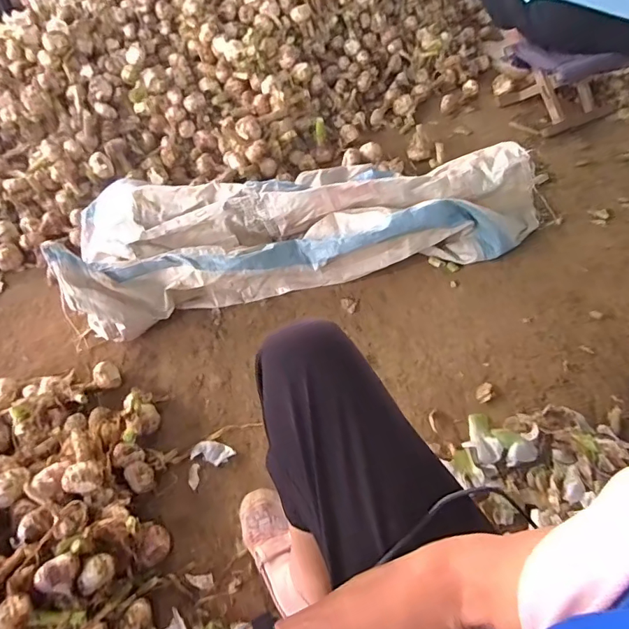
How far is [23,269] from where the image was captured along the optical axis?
1106 millimetres

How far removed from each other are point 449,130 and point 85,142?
1.015 m

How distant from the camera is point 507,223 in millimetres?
996

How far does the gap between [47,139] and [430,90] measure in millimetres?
1124

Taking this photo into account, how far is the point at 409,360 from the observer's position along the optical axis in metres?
0.893

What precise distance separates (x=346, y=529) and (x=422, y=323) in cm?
57.9

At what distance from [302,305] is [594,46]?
1.055m

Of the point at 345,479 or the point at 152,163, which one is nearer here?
the point at 345,479

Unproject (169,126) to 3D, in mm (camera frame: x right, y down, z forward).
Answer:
(-395, -511, 1253)

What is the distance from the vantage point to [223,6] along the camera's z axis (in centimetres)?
135.3

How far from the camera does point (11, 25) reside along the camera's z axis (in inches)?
50.57

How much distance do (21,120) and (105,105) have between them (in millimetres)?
217

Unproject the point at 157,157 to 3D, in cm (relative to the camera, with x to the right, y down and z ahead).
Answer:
(-42.0, -42.0, 123.3)

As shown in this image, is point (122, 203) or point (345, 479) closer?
point (345, 479)

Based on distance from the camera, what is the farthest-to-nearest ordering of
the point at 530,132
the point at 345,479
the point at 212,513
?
the point at 530,132
the point at 212,513
the point at 345,479

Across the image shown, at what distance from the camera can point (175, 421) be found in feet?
2.765

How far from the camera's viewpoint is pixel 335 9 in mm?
1432

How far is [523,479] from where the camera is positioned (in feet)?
2.417

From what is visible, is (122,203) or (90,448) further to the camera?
(122,203)

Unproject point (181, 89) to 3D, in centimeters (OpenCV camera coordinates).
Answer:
(-35.9, -60.5, 123.9)

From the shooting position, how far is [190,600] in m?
0.671

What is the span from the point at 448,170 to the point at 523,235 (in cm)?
22.5

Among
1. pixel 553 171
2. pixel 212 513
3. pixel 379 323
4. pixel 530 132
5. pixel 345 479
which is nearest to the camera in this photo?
pixel 345 479
